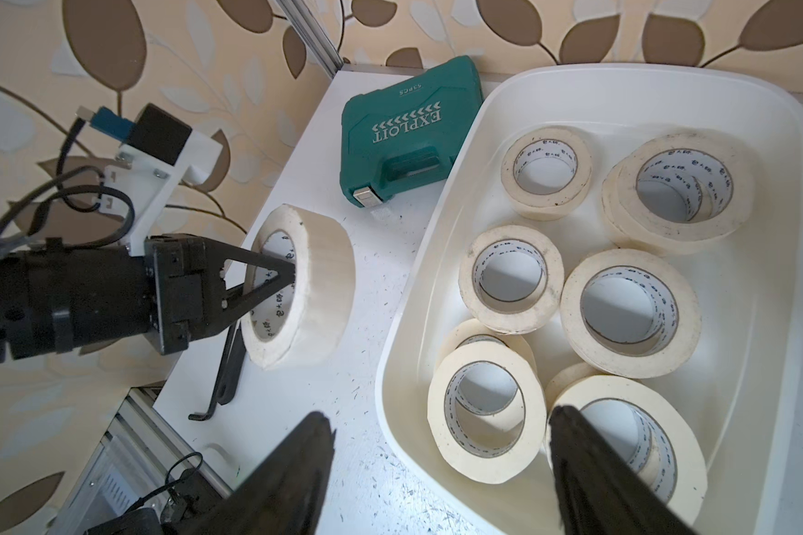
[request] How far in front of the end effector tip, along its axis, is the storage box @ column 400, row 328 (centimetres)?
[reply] Approx. 21.3 centimetres.
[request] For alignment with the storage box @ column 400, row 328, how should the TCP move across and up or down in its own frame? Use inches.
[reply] Move 1.5 inches left and 5.3 inches down.
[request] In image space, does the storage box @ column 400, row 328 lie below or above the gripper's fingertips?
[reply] In the photo, the storage box @ column 400, row 328 is above the gripper's fingertips.
